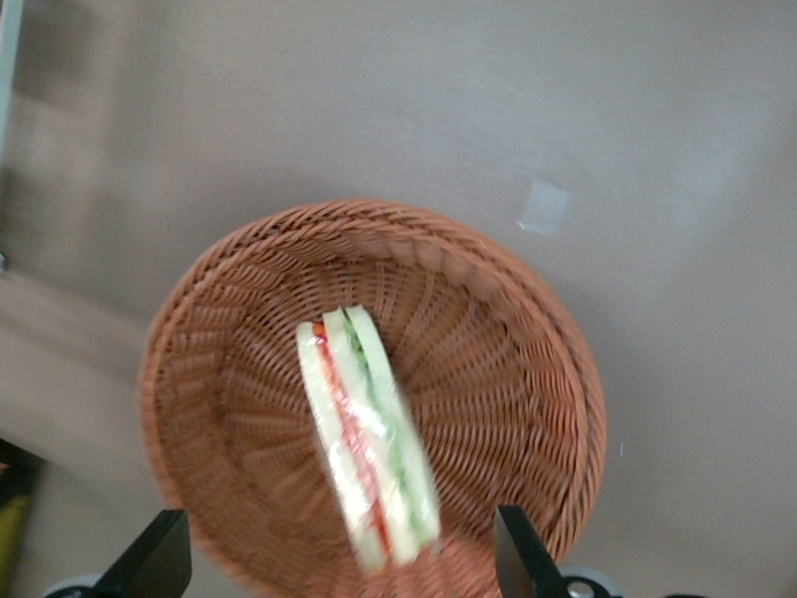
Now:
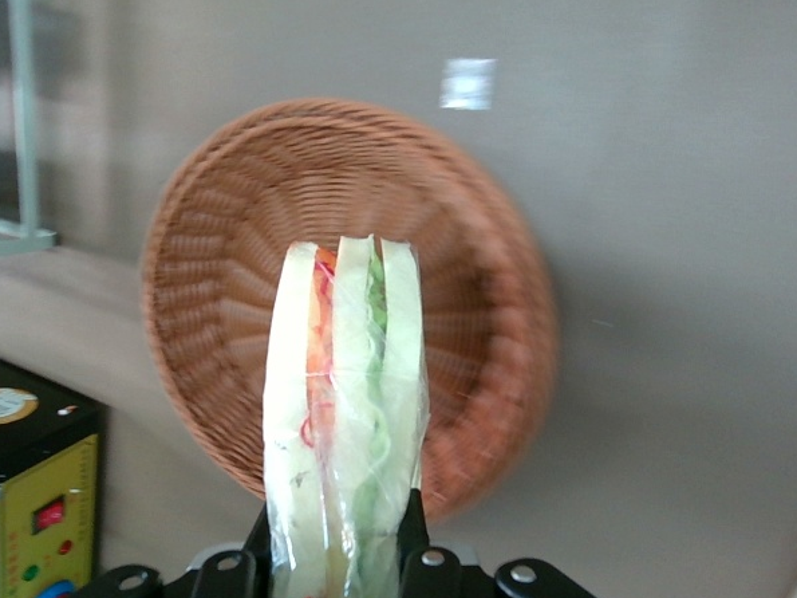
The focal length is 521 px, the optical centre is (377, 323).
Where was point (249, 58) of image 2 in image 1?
[306, 117]
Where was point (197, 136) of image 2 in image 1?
[223, 185]
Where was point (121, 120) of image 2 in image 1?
[124, 145]
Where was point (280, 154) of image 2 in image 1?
[341, 240]
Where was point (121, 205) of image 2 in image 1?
[105, 241]
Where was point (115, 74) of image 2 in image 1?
[126, 92]
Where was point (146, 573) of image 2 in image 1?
on the gripper
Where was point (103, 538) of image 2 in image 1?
out of view
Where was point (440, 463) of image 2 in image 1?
[455, 567]
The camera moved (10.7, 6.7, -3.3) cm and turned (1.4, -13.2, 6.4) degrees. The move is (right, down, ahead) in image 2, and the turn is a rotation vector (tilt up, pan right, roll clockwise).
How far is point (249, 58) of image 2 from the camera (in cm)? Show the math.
Same point in image 1: (306, 117)
Lens distortion: small
Corrected for the turn = (306, 117) rotated by (-1.4, 13.2, -6.4) degrees = (405, 136)
Shift in x = 405 - 249 = 156 px
Pixels from centre = 405 - 377 = 28 px
Depth = (focal length * move right - pixels from centre * move ahead) / shift = (521 * 10.7 - 28 * (-3.3)) / 156 = (5574.7 - (-92.4)) / 156 = 5667.1 / 156 = 36.3 cm
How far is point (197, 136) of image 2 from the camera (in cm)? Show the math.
Same point in image 1: (223, 185)
Lens distortion: small
Corrected for the turn = (223, 185) rotated by (-1.4, 13.2, -6.4) degrees = (335, 215)
Shift in x = 335 - 197 = 138 px
Pixels from centre = 335 - 377 = -42 px
Depth = (focal length * move right - pixels from centre * move ahead) / shift = (521 * 10.7 - (-42) * (-3.3)) / 138 = (5574.7 - 138.6) / 138 = 5436.1 / 138 = 39.4 cm
